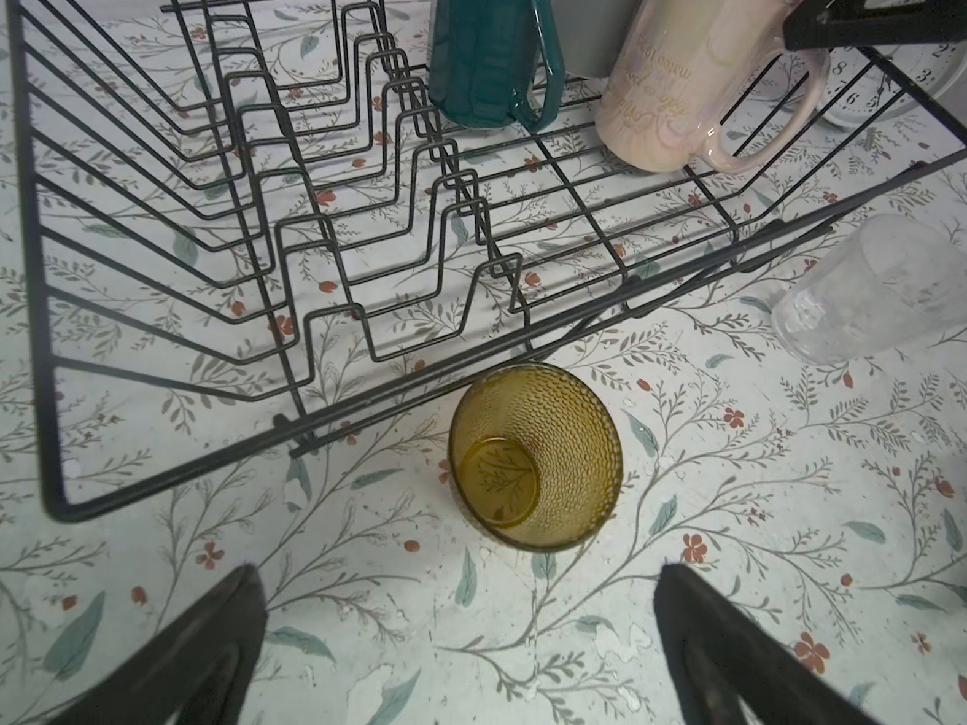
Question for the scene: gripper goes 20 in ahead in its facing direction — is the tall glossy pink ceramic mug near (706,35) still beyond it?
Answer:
No
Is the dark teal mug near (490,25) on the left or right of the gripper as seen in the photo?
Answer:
Right
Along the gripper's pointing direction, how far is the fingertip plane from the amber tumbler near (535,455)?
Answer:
0.122 m
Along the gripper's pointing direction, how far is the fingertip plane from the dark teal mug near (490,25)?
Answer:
0.257 m
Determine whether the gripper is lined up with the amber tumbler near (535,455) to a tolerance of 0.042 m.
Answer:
No
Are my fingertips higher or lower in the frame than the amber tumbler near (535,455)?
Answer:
Lower
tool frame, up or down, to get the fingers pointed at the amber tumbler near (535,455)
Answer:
Down
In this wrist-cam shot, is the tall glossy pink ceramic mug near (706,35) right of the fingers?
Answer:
Yes
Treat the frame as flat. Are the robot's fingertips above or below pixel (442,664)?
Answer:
Above
